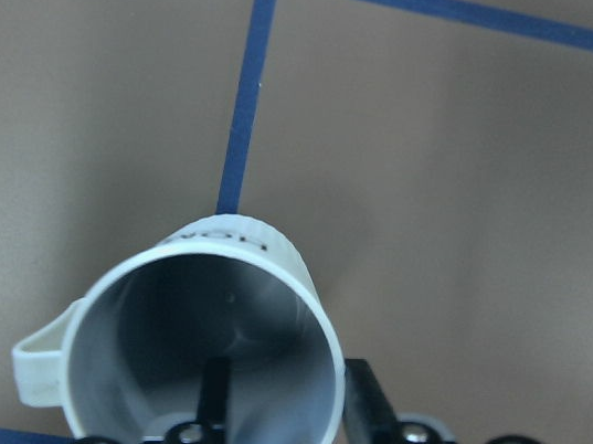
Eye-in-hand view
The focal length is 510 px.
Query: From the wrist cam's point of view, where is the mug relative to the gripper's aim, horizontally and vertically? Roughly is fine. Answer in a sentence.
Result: The horizontal and vertical correction to target the mug is 0.06 m left and 0.00 m up.
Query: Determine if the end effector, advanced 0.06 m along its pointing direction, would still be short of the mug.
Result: no
